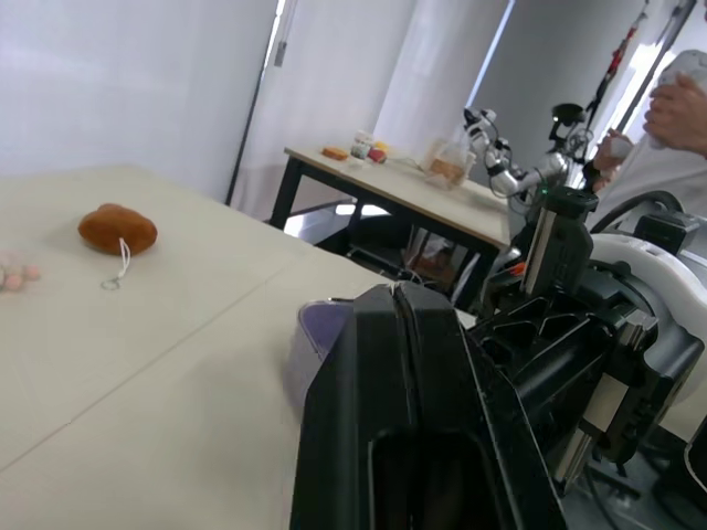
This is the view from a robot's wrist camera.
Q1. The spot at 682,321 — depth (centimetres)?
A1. ~13.8cm

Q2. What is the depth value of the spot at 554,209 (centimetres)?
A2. ~13.7cm

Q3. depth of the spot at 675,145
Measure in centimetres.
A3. ~94.6cm

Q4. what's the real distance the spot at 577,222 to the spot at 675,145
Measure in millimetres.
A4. ~1061mm

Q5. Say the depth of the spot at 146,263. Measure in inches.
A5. ~20.4in

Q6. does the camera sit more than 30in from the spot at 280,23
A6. yes

